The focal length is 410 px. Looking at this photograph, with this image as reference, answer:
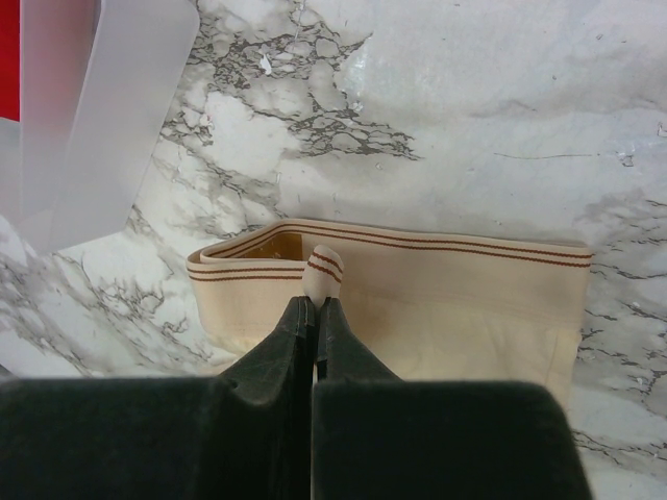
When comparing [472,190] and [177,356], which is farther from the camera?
[177,356]

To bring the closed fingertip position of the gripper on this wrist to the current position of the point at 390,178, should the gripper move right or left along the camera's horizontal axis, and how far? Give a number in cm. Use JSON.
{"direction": "right", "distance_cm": 3.1}

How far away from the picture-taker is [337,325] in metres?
0.11

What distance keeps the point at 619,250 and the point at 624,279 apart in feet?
0.04

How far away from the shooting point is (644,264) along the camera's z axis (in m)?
0.16

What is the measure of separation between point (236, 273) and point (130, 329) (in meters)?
0.21

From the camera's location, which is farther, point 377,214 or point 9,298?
point 9,298

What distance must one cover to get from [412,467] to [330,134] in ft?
0.62

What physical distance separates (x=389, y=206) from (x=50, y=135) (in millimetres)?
217

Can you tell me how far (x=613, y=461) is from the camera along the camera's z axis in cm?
18.8

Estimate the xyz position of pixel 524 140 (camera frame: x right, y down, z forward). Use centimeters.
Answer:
(7.6, -4.6, 16.5)

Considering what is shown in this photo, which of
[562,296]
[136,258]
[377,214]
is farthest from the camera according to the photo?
[136,258]

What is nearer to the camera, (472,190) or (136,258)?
(472,190)

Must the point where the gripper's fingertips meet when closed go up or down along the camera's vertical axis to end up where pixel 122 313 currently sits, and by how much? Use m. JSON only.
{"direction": "down", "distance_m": 0.030}

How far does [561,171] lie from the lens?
0.533 feet

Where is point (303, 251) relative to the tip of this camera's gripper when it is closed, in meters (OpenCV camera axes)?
(-0.012, -0.020, 0.073)

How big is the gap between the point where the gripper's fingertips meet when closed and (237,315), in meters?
0.05

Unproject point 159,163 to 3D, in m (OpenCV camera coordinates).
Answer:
(-0.114, -0.058, 0.263)

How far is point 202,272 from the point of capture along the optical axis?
0.18 metres

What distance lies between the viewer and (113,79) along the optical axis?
0.20 meters

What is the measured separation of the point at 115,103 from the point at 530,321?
232mm

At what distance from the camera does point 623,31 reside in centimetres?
14.1

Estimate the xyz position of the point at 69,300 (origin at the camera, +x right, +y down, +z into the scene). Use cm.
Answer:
(-24.4, 4.3, 36.9)

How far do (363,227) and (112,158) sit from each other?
0.505 ft

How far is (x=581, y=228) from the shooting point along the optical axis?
16.5cm

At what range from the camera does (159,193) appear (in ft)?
0.89

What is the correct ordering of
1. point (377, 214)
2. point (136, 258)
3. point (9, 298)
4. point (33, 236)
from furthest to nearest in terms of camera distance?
point (9, 298)
point (136, 258)
point (33, 236)
point (377, 214)
